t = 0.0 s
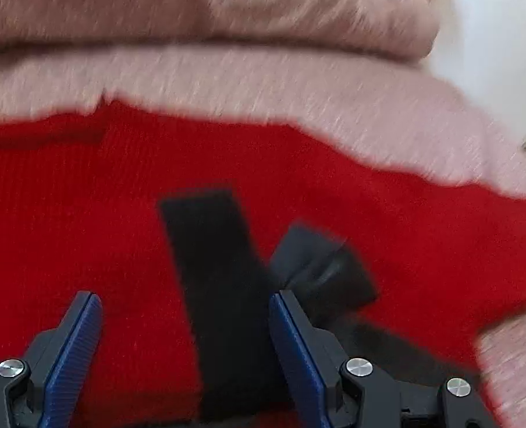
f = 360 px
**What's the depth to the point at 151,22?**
It's 32.1cm away.

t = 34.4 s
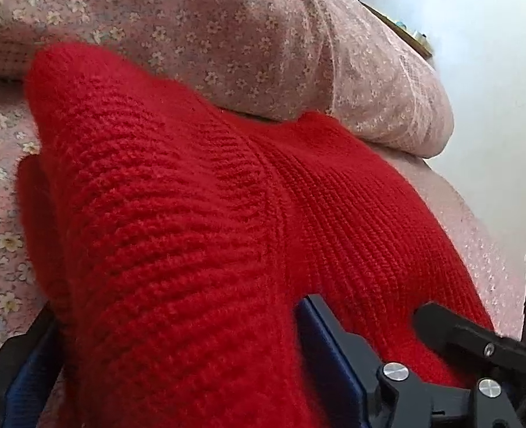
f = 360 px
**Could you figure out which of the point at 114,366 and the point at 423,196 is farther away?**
The farther one is the point at 423,196.

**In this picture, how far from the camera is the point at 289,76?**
The camera is 31.3cm from the point at 289,76.

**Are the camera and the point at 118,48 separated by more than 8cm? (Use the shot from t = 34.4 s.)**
yes

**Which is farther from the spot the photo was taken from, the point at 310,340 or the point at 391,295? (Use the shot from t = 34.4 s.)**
The point at 391,295 is farther.

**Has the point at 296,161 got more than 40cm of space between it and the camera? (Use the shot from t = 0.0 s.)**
no

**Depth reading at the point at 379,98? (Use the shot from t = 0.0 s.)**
It's 40.6cm away.

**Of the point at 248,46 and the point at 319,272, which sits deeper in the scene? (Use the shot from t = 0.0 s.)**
Looks like the point at 248,46.

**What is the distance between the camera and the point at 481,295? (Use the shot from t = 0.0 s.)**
The camera is 19.2cm from the point at 481,295.

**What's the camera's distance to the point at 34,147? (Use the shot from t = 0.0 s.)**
19.2cm, roughly.

